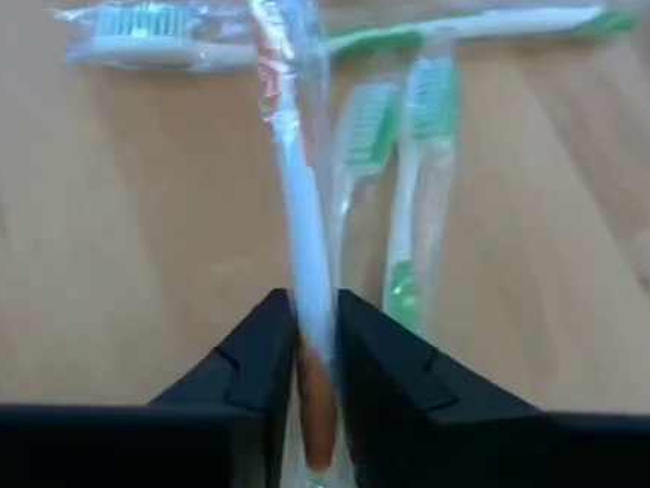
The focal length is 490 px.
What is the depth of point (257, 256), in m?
0.143
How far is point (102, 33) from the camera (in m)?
0.152
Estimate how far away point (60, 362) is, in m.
0.131
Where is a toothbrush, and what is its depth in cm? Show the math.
Location: (430, 114)
Endpoints: (396, 181), (450, 187)
Apparent size = √((450 − 396)² + (187 − 181)²) = 54 px
Actual size ≈ 1.8 cm
Distance = focal length × actual size ÷ apparent size = 490 × 1.8 ÷ 54 = 16.3 cm
